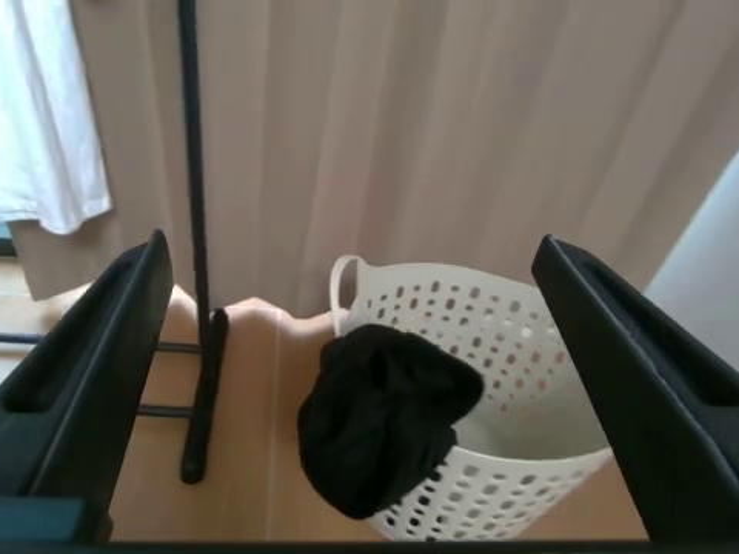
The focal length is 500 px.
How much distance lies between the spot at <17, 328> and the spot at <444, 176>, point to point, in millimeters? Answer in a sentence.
The distance separating the spot at <17, 328> and the spot at <444, 176> is roughly 960 mm.
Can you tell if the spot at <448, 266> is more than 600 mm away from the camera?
Yes.
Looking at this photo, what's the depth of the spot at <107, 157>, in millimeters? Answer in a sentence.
Relative to the camera, the spot at <107, 157> sits at a depth of 890 mm.
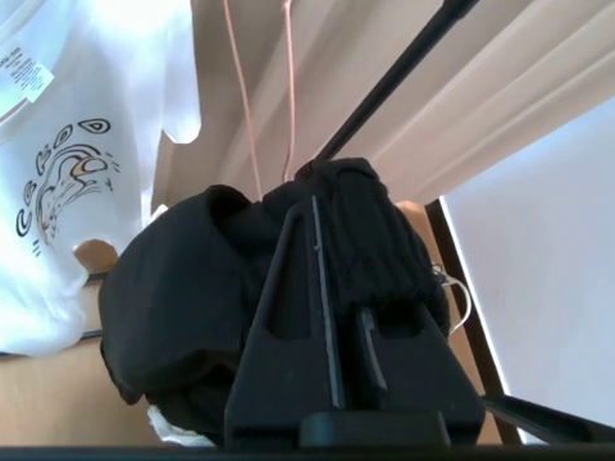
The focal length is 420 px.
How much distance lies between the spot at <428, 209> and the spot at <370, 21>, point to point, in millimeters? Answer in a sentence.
The distance separating the spot at <428, 209> and the spot at <370, 21> is roughly 1262 mm.
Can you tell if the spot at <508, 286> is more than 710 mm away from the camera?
Yes.
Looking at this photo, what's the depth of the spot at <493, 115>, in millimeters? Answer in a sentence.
Relative to the camera, the spot at <493, 115> sits at a depth of 1097 mm.
